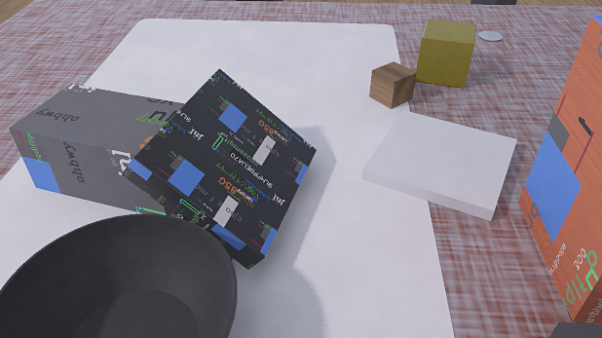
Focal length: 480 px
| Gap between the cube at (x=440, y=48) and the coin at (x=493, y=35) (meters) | 0.075 |
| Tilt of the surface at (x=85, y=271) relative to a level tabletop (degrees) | 55 |
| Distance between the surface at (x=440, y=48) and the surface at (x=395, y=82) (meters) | 0.064 |
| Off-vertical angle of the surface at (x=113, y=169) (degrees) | 0 |
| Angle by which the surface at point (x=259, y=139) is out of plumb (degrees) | 53 |
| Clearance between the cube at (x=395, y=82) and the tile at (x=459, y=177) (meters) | 0.017 |
